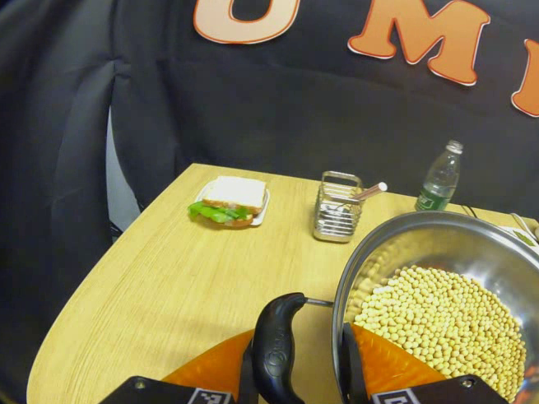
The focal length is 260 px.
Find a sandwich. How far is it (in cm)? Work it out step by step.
Pixel: (234, 195)
Edge pixels: (202, 197), (263, 205)
Span in pixels = sqrt((263 - 202)^2 + (205 - 197)^2) = 62 px
Actual span: about 11.1 cm
Depth = focal length * actual span / span in pixels = 260 * 11.1 / 62 = 46.5 cm
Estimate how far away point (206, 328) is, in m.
0.281
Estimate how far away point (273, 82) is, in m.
0.629
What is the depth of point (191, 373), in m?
0.083
